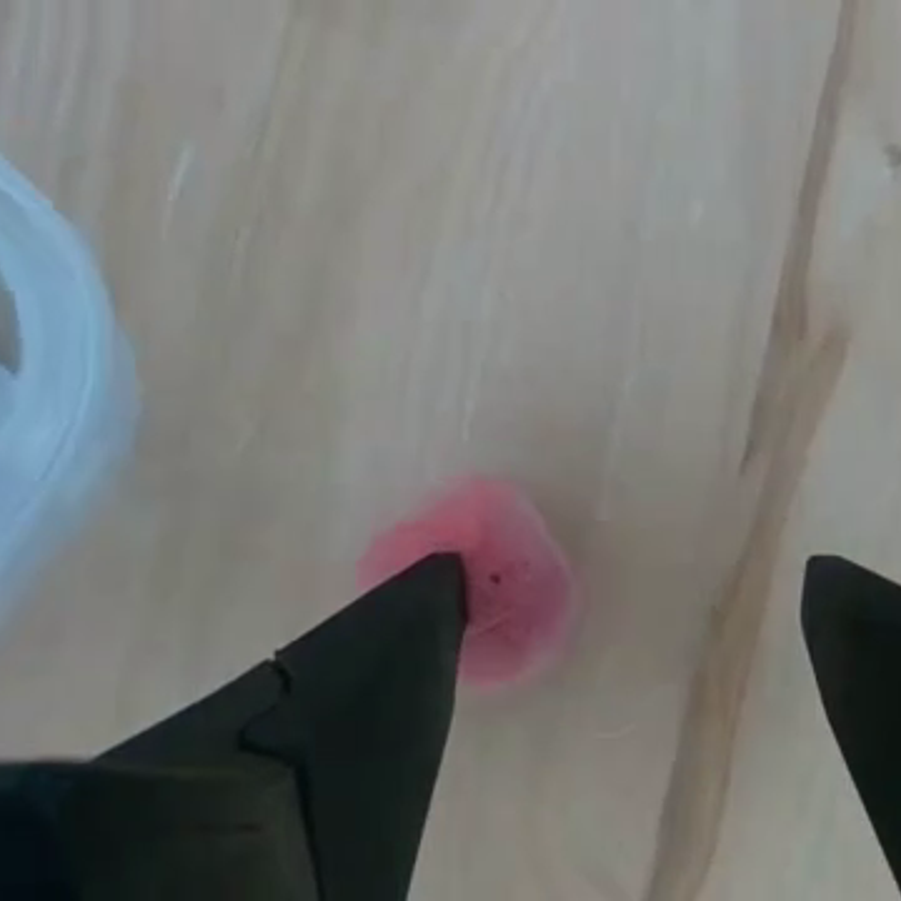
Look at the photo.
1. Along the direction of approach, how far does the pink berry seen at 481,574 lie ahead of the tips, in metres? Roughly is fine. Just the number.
0.02
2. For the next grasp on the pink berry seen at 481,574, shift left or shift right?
left
